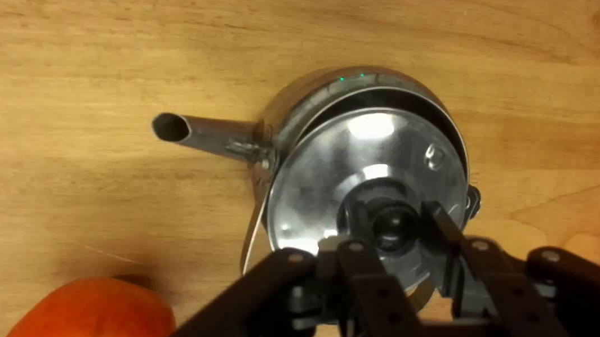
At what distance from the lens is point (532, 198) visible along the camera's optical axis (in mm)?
306

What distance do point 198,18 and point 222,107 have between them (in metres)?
0.049

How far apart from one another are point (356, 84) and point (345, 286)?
0.338 feet

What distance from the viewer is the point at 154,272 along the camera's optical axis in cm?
26.3

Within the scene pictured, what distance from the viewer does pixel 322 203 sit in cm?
17.5

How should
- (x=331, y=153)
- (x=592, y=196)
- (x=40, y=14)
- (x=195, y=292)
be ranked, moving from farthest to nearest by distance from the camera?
(x=592, y=196), (x=195, y=292), (x=40, y=14), (x=331, y=153)

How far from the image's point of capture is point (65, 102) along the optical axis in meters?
0.232

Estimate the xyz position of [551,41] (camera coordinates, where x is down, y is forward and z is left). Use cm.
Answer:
(-8.8, 27.9, -17.4)

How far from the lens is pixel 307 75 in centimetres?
24.2

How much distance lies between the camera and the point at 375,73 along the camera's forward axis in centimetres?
18.6

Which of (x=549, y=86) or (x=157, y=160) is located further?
(x=549, y=86)

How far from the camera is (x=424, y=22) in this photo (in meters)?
0.259

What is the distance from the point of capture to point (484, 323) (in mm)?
93

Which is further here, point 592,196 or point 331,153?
point 592,196

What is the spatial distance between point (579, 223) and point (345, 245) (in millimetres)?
289

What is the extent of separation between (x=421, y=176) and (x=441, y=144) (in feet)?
0.054

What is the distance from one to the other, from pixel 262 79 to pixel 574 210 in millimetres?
265

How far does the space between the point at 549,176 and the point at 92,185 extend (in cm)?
31.4

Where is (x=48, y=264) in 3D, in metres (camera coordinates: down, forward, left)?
(0.057, 0.250, 0.147)

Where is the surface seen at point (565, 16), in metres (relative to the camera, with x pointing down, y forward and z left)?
(-0.104, 0.277, -0.182)

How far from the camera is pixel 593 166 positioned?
311 mm

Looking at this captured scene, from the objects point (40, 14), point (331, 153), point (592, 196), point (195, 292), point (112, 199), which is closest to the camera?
point (331, 153)
